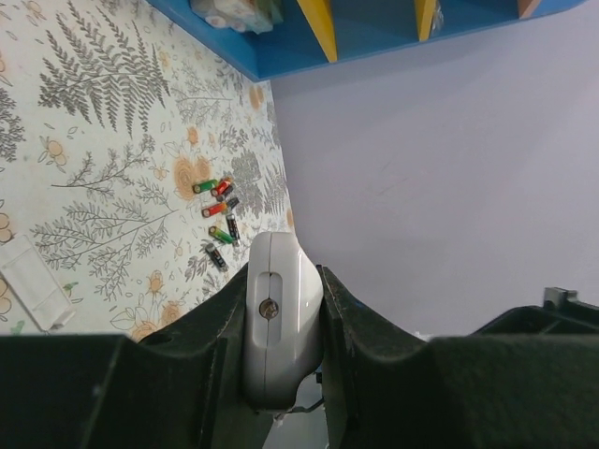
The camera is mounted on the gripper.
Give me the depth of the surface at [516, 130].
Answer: 66.0 cm
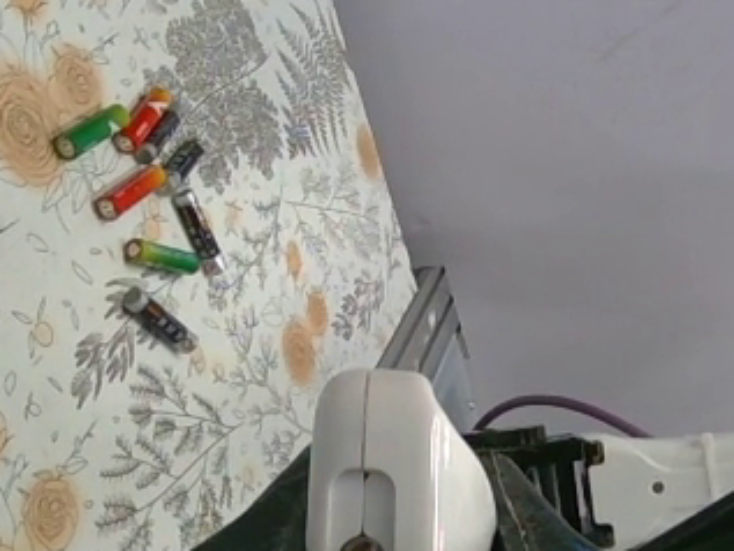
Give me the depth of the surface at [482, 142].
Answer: 74.2 cm
